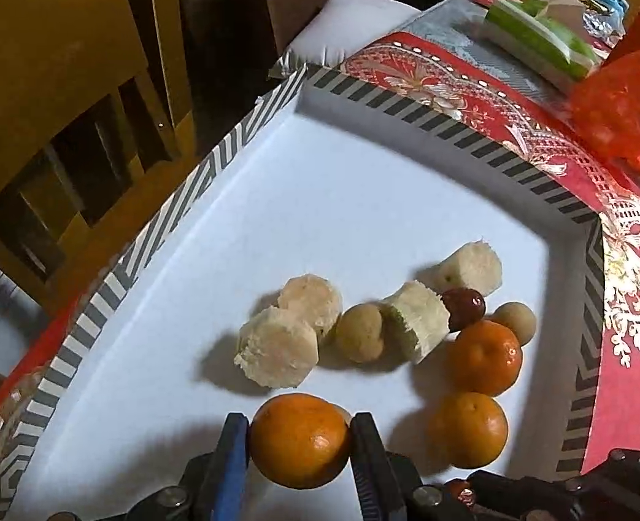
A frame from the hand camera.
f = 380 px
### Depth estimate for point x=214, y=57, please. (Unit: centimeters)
Roughly 72.3 cm.

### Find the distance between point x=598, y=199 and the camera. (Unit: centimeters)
Roughly 27.9 cm.

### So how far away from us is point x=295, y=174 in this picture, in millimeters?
Roughly 221 mm.

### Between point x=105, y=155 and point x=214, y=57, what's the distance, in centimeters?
Roughly 32.4 cm.

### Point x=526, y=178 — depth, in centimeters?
Roughly 22.0 cm.

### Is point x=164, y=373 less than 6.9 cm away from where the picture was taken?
No.

